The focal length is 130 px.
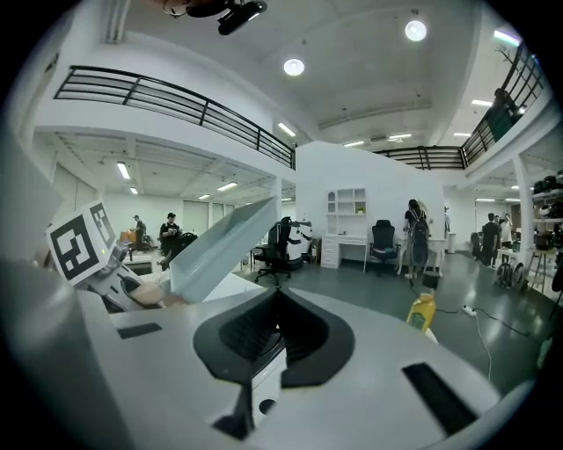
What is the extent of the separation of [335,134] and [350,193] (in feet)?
16.347

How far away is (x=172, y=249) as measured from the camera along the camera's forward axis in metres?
1.160

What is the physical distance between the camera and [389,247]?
2.397 meters

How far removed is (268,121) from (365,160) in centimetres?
312.2

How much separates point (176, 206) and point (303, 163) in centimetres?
608.5

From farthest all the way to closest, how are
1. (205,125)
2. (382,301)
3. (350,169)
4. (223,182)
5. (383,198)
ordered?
(223,182) > (350,169) > (383,198) > (205,125) > (382,301)

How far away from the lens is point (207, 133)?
6.993 ft

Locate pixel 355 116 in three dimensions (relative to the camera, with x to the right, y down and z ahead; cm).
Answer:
(324.8, -467.4, 442.3)

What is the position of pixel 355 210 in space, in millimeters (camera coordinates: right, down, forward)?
(1764, -297, 2908)

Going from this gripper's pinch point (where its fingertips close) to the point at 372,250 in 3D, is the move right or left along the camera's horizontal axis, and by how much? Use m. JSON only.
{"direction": "right", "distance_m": 1.971}

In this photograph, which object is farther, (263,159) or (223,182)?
(223,182)

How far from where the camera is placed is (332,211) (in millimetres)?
3232

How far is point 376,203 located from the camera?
268.6cm

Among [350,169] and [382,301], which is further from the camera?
[350,169]

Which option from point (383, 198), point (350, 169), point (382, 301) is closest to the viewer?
point (382, 301)

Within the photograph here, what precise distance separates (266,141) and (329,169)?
1.998 m

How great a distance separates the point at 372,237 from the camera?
2.733 m

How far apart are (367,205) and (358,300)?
2171mm

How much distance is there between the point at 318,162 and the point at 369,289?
3.308 meters

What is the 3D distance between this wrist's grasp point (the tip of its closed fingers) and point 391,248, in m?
3.310

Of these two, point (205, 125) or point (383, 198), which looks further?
point (383, 198)

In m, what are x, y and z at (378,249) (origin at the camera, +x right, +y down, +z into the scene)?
(2.089, 0.565, 2.457)

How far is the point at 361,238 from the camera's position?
100.85 inches

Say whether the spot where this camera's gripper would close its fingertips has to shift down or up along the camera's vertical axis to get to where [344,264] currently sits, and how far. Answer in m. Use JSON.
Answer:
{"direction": "down", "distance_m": 0.969}

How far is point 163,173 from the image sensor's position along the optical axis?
3.223 metres

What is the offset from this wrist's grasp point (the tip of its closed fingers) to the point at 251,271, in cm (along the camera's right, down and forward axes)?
(-68.3, 104.0, 275.5)

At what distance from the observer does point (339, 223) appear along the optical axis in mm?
3151
